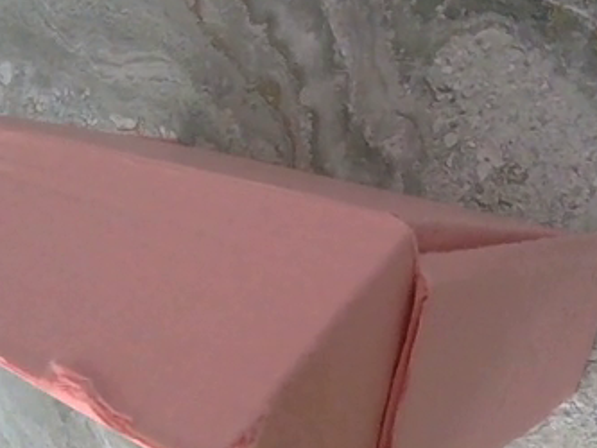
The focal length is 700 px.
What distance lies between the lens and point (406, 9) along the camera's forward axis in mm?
202

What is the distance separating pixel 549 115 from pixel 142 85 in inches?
6.01

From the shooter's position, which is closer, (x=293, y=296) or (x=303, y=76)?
(x=293, y=296)

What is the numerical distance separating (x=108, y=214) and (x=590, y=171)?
0.120 meters

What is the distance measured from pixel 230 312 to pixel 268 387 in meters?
0.013

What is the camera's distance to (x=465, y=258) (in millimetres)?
97

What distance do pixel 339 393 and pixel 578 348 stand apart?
9.8cm

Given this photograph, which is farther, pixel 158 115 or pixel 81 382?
pixel 158 115

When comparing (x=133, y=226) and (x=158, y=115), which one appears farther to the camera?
(x=158, y=115)

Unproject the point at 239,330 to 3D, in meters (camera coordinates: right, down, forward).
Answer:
(-0.007, 0.012, 0.079)

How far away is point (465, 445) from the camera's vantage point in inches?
4.50

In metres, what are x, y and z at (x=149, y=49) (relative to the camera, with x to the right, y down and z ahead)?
(-0.054, -0.063, 0.265)

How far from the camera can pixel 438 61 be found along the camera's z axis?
0.642 feet

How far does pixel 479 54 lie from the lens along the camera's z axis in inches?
7.42

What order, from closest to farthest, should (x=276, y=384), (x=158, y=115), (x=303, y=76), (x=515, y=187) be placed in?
(x=276, y=384) < (x=515, y=187) < (x=303, y=76) < (x=158, y=115)

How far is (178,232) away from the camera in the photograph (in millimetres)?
97

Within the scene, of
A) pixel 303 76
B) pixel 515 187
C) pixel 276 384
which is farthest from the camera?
pixel 303 76

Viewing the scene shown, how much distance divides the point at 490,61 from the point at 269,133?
0.075 metres

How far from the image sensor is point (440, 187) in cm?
19.4

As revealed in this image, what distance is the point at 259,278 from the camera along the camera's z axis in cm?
8.5

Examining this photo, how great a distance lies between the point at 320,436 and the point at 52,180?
0.065 m

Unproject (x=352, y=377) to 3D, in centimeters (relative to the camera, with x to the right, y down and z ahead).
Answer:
(0.6, 1.8, 8.1)

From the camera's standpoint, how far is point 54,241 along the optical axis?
0.340 feet
